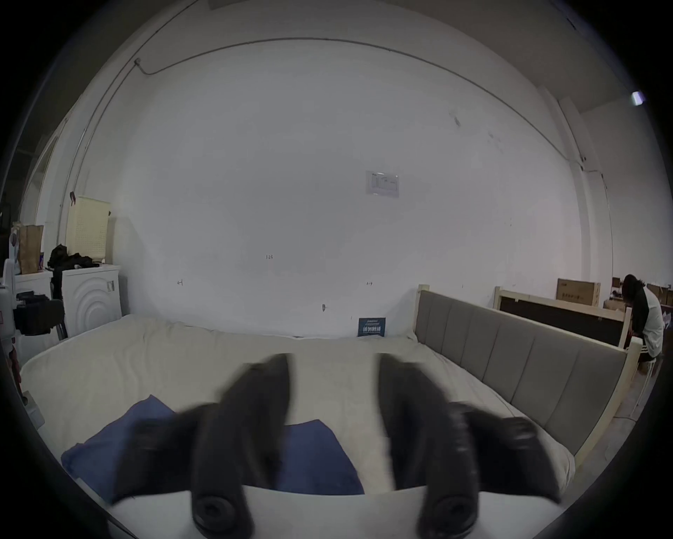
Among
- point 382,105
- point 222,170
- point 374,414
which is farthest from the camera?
point 382,105

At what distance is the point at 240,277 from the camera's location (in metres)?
1.11

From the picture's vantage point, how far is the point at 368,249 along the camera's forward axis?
1.19 meters

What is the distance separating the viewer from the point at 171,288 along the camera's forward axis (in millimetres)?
1050

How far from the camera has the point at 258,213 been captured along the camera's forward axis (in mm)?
1106

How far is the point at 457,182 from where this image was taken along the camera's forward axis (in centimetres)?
124.8

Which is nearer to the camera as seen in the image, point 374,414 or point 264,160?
point 374,414

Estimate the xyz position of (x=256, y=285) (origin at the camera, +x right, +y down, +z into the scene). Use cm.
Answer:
(-47.9, 9.1, 112.2)

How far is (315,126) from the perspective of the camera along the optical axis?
43.65 inches

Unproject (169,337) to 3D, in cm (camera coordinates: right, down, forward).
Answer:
(-88.0, 35.6, 76.6)

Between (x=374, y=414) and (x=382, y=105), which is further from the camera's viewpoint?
(x=382, y=105)

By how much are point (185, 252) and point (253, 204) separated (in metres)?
0.56

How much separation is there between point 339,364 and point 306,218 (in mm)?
813

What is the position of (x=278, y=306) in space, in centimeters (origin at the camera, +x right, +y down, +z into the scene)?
(-35.0, 21.9, 114.2)

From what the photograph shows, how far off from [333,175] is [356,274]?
2.065 ft

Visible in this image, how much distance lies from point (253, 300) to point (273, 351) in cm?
38.2

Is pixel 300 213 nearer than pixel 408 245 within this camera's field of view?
Yes

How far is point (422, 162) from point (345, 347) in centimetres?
132.2

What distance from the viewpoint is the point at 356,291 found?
119.6cm

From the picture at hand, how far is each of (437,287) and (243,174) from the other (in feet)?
4.87

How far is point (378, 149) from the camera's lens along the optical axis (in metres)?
1.17

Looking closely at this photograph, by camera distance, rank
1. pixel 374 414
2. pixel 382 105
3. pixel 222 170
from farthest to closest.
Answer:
1. pixel 382 105
2. pixel 222 170
3. pixel 374 414

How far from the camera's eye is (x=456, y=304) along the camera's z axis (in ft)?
2.60
